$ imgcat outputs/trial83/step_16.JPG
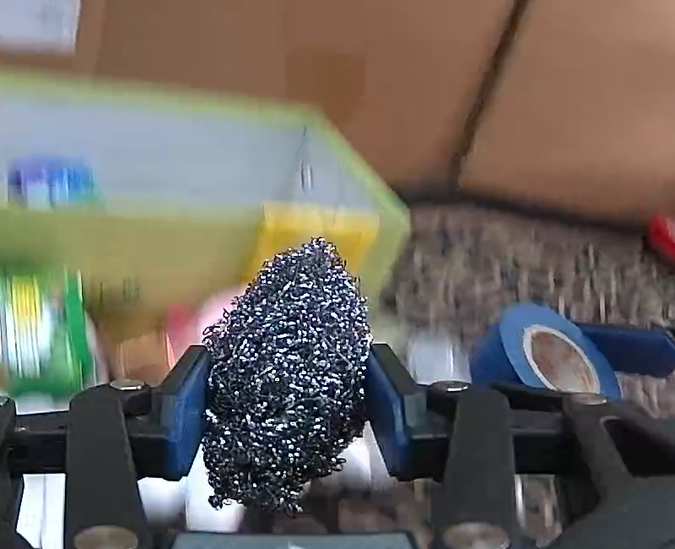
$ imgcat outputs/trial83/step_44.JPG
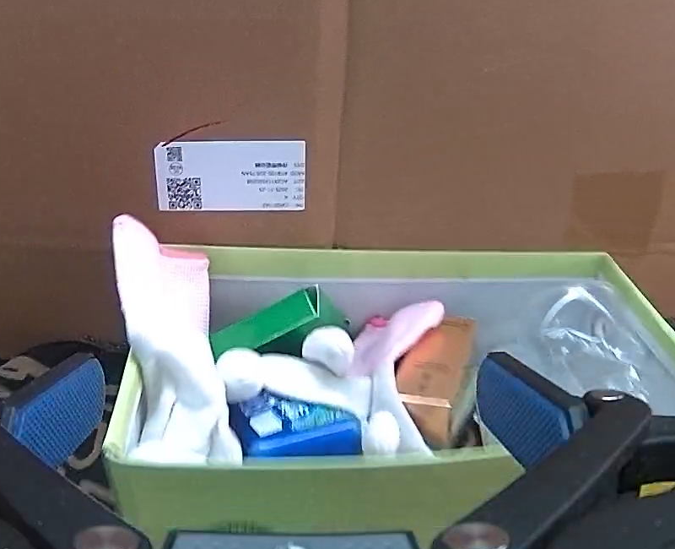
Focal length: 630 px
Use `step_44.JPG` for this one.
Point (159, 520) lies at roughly 22.9 centimetres from the camera.
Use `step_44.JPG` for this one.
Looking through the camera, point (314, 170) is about 33.2 centimetres away.
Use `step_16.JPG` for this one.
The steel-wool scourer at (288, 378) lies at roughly 13.3 centimetres from the camera.
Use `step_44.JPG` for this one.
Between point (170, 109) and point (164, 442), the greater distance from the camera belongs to point (170, 109).
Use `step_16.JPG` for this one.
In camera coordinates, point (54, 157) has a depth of 40.3 centimetres.
